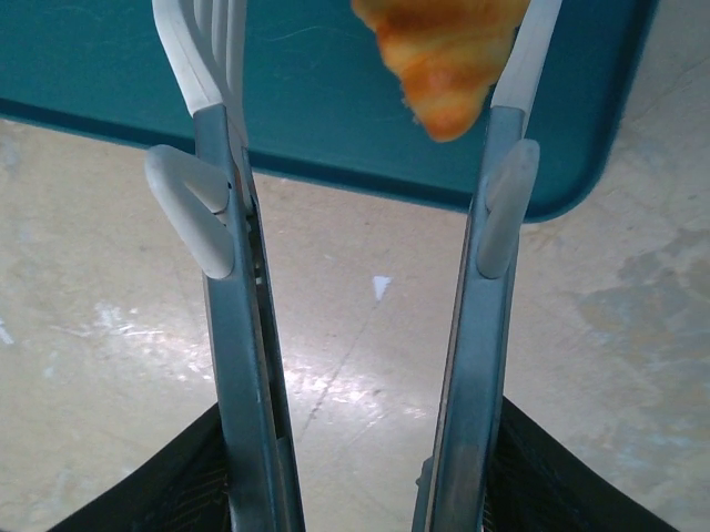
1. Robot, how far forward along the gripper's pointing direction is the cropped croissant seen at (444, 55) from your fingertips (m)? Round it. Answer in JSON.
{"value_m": 0.13}
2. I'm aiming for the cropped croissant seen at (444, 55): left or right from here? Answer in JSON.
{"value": "right"}
